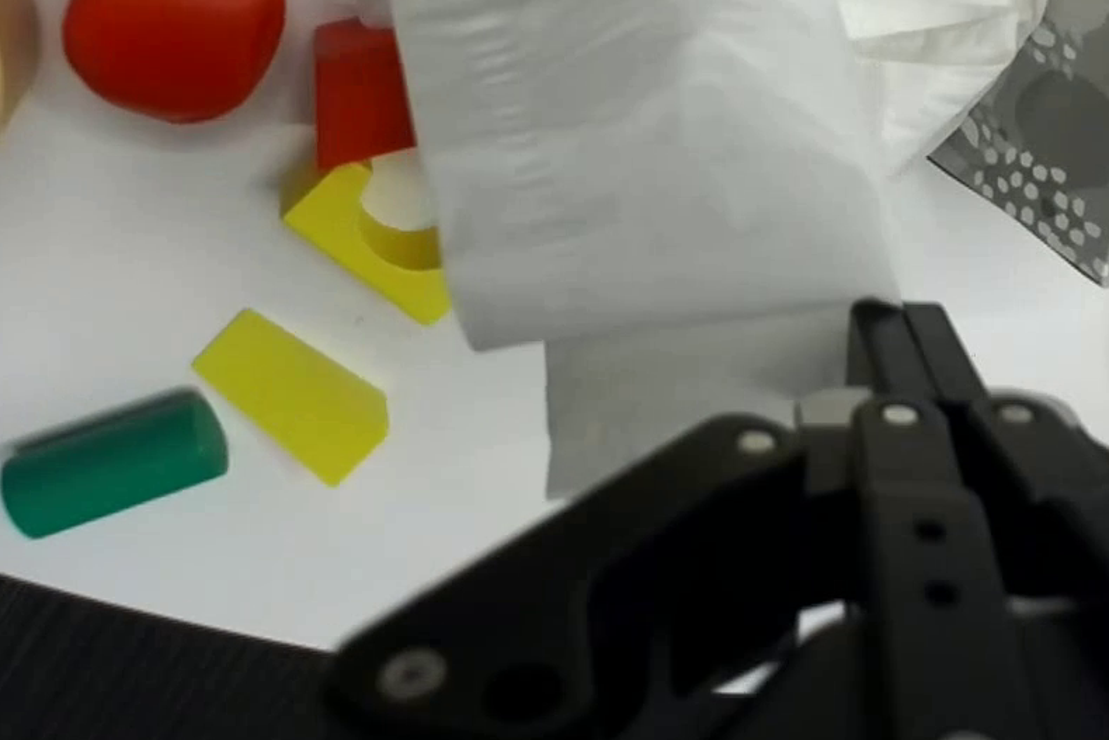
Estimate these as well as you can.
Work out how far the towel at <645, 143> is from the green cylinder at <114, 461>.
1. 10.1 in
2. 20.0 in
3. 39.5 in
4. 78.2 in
1
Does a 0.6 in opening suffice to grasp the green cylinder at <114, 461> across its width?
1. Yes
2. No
2
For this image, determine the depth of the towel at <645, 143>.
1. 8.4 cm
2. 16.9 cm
2
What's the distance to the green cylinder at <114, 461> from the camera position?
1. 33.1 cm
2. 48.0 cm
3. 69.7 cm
1
